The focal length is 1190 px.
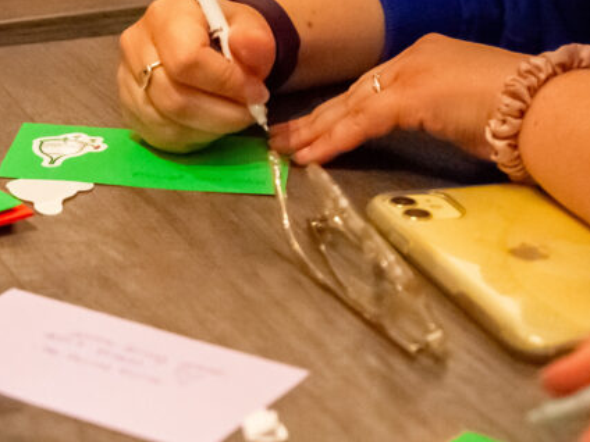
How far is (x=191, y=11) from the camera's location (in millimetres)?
812

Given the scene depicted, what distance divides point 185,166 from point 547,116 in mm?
229

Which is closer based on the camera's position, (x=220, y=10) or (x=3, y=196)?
(x=3, y=196)

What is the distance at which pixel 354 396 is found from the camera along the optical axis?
538 mm

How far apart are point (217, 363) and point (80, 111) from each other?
35 cm

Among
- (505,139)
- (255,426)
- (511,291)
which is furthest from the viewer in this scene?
(505,139)

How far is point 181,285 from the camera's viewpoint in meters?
0.62

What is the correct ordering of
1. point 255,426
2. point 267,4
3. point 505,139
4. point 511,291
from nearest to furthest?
point 255,426 → point 511,291 → point 505,139 → point 267,4

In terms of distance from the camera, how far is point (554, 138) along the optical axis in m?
0.69

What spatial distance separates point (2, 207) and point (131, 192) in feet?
0.30

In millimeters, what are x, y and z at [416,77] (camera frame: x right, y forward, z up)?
(80, 799, 95)

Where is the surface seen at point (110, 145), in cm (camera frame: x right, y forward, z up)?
(-12, 79, 5)

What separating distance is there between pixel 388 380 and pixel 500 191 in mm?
205

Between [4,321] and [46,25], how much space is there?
1.69 feet

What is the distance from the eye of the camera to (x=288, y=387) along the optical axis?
0.54 metres

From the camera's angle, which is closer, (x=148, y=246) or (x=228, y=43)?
(x=148, y=246)

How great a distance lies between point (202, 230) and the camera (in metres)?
0.69

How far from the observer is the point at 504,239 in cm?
66

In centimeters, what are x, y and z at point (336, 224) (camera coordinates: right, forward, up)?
(2, 67, 0)

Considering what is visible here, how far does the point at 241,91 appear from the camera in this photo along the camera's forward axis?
0.79 meters

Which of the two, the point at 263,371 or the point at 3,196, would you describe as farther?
the point at 3,196

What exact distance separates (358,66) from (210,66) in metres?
0.20

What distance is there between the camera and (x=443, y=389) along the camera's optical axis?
549mm
